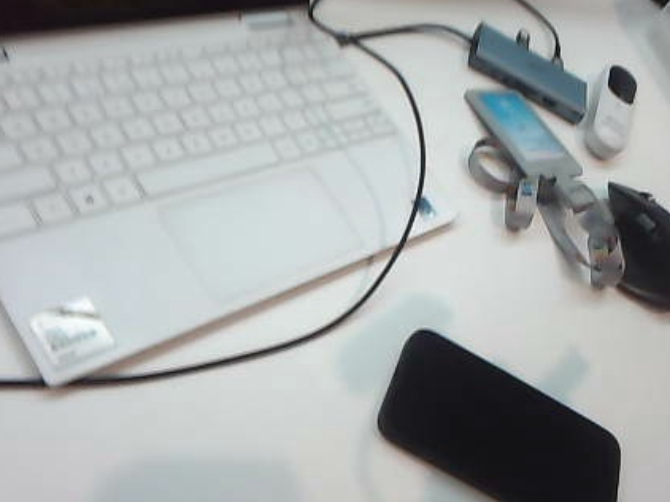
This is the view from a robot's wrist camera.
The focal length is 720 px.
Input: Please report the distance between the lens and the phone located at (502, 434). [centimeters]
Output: 43.2 cm
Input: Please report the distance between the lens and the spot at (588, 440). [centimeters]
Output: 45.6 cm
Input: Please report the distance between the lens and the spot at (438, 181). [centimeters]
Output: 54.8 cm
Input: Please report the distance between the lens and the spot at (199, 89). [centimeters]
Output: 48.9 cm
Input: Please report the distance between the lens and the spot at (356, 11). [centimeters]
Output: 62.1 cm
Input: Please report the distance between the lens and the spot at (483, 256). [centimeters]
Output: 52.3 cm
